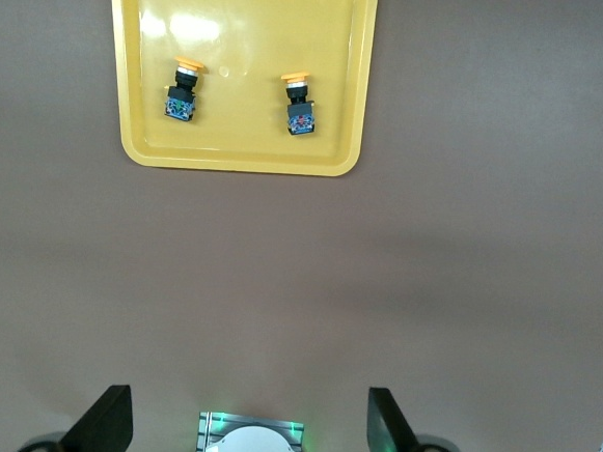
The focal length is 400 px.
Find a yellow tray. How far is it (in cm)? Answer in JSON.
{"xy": [249, 41], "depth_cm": 54.0}
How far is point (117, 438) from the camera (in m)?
0.14
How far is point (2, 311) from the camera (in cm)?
67.6
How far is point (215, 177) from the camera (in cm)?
60.0
